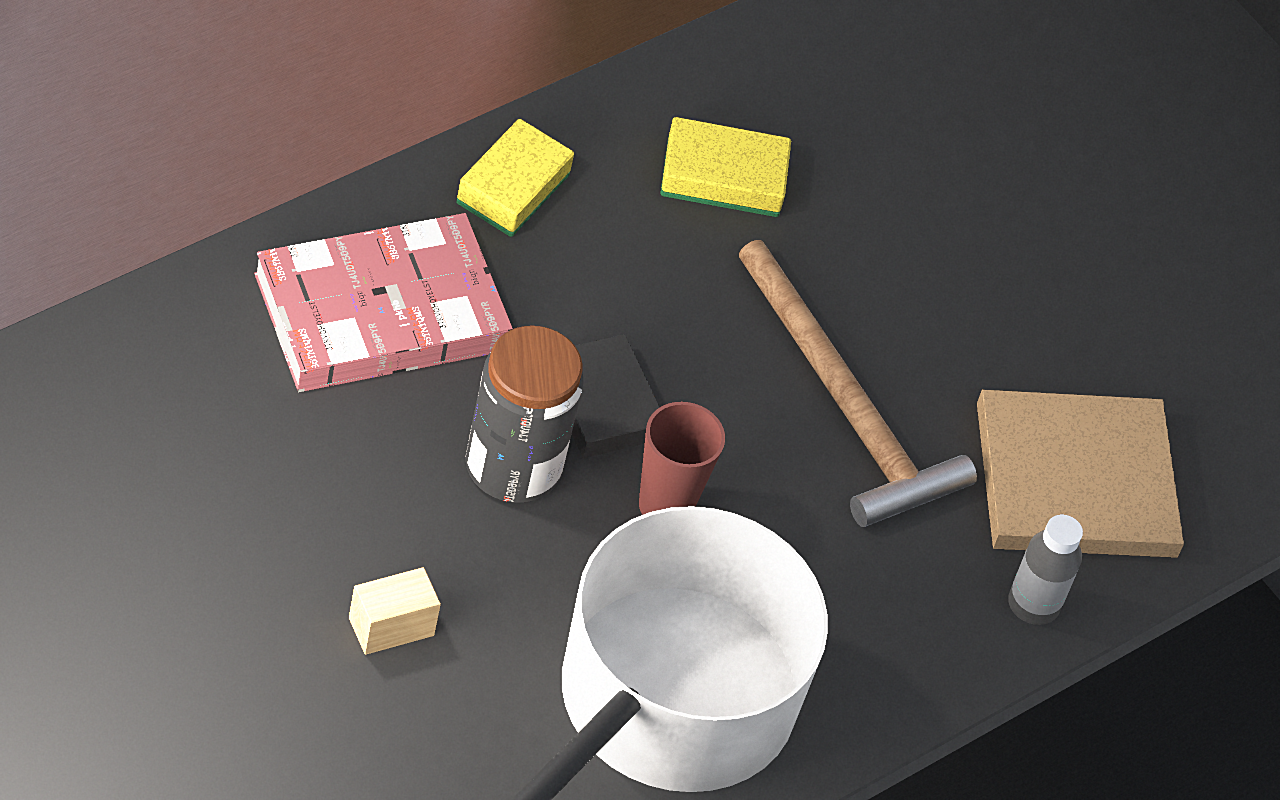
Q: The hammer located at (x=855, y=405) is how far from the camera? Answer in metres.
A: 3.57
Q: For this image, is pixel (x=450, y=351) less than 2 m away from the camera? (yes/no)
A: no
Q: For this image, determine the depth of pixel (x=193, y=491). Answer in metres.
A: 3.44
Q: what is distance of the sponge located at (x=515, y=177) to the camera
Answer in metres.
A: 3.64
